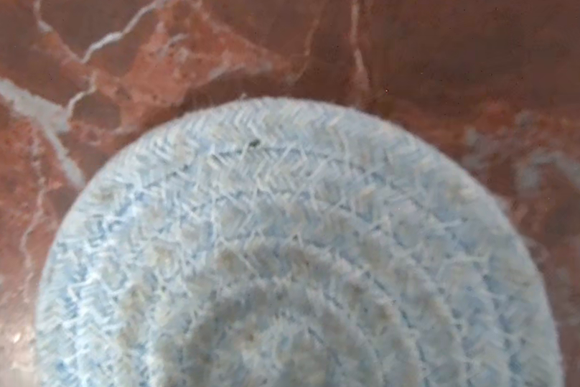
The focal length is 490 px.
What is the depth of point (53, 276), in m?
0.101
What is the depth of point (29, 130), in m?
0.103
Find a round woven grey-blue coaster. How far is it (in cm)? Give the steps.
Location: (287, 266)
Edge pixels: (37, 333), (555, 333)
Span in the image = 555 - 37 = 518 px
Physical span ~ 10.2 cm
Depth = focal length * physical span / span in the image = 490 * 10.2 / 518 = 9.6 cm
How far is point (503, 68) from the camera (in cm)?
8.7
